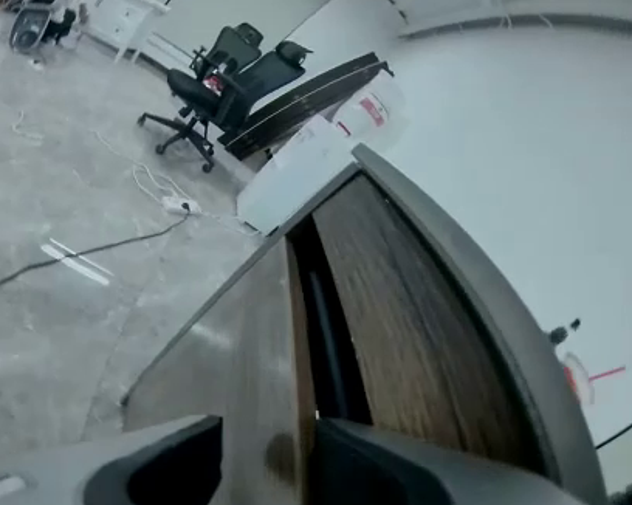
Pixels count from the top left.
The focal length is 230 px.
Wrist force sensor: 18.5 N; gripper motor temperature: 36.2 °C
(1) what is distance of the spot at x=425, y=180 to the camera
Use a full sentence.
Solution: The photo places the spot at x=425, y=180 at a depth of 1010 millimetres.
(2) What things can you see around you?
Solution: Wood-grain furniture, black office chairs, cables, a power strip, a white box, a white drawer unit
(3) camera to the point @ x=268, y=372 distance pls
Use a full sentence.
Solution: The estimated depth of the point @ x=268, y=372 from the camera is 110 millimetres.
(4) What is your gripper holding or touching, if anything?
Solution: It seems to be at the edge of a wood-grain panel; I can't tell if it's gripping it.
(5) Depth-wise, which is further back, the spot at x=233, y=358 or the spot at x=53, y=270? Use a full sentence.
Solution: Between the spot at x=233, y=358 and the spot at x=53, y=270, the more distant from the lens is the spot at x=53, y=270.
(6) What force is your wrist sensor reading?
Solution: 18.5 N
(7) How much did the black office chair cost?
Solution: I can't tell from the photo.
